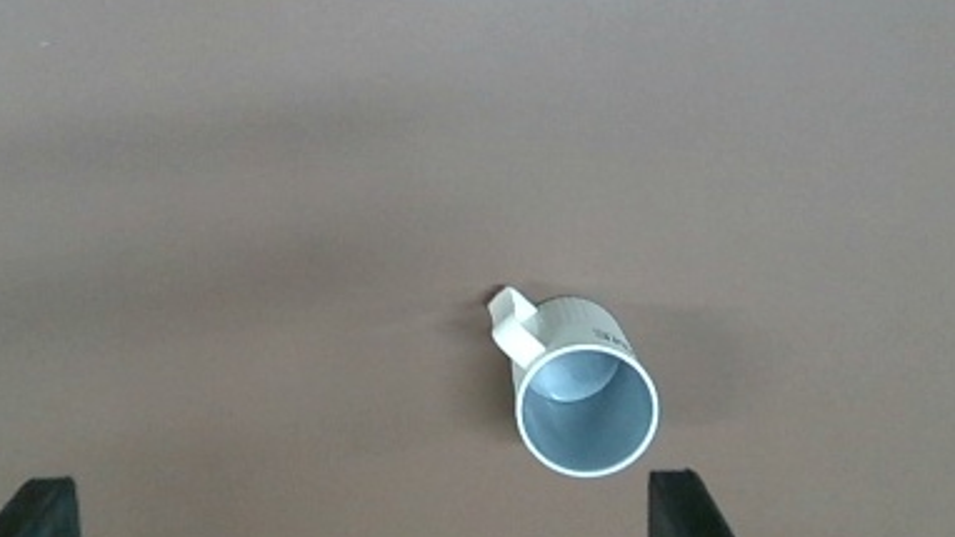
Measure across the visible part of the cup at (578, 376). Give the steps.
True size ≈ 11.4 cm
Edges: (556, 297), (605, 473)
Apparent size = √((605 - 556)² + (473 - 297)²) = 183 px
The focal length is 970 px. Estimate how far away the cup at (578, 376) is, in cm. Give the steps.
Depth = focal length × true size / apparent size = 970 × 11.4 / 183 = 60.4 cm
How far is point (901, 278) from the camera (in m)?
0.644
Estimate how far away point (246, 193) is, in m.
0.643
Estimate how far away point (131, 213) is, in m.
0.648
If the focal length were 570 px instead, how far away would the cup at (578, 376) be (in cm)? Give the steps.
Depth = focal length × true size / apparent size = 570 × 11.4 / 183 = 35.5 cm
